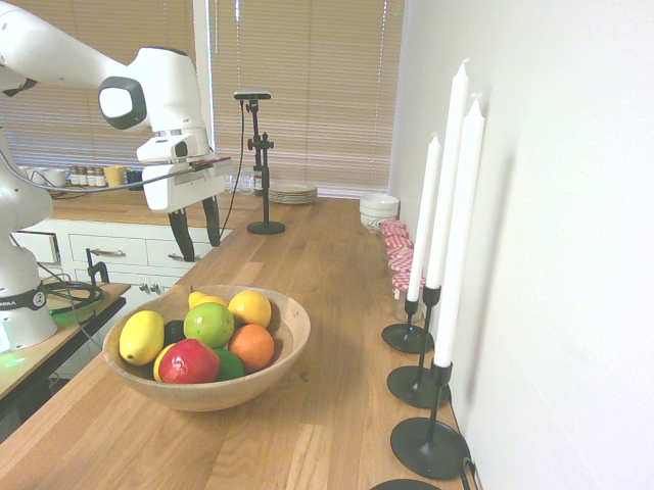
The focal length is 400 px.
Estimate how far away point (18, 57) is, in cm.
69.3
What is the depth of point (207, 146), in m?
0.69
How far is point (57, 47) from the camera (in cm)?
70.9
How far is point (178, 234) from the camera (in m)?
0.68
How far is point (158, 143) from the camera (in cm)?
62.7
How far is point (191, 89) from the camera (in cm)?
64.3
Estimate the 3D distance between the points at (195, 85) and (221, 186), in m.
0.19
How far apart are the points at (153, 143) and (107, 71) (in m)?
0.27
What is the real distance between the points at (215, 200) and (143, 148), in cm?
17.7
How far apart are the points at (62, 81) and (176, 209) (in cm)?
36.6
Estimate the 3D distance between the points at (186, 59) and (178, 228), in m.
0.27
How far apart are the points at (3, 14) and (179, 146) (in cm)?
41.0
